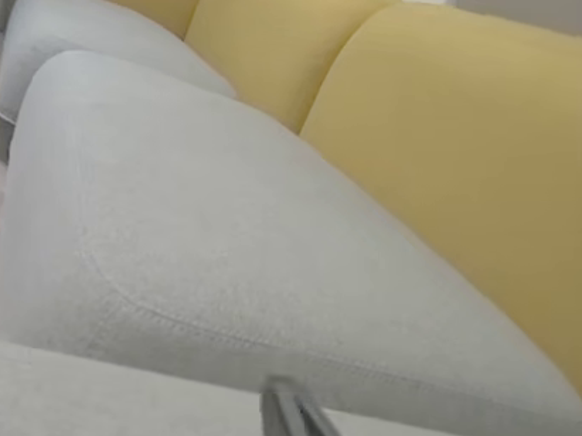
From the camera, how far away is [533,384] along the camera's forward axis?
2.276 ft

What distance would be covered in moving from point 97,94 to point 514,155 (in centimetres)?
58.9

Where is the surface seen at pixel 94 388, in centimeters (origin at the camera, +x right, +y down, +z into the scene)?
(-9.1, 7.9, 31.2)

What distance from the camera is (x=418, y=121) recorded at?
1.278 m

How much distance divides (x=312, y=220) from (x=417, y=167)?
47.1 centimetres

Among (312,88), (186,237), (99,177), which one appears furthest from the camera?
(312,88)

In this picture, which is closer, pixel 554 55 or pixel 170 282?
pixel 170 282

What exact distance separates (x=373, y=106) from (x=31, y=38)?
2.530 feet

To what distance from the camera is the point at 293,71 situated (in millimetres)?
1719

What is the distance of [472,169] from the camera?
111.4cm

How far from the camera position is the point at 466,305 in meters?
0.808

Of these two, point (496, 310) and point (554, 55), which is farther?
point (554, 55)

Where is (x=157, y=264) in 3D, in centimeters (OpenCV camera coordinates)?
(-10.6, 3.5, 55.7)

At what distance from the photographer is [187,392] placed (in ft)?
1.153

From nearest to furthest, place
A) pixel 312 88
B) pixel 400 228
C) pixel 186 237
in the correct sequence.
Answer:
pixel 186 237 < pixel 400 228 < pixel 312 88

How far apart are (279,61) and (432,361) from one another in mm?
1291

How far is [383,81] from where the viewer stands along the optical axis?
142.2 cm

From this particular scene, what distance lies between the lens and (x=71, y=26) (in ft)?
5.526

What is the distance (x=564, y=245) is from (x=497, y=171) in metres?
0.181

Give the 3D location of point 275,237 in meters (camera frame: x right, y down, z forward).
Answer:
(-0.016, 0.019, 0.694)

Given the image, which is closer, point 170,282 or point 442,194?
point 170,282

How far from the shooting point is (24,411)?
0.270m

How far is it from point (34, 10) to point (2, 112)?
0.376m
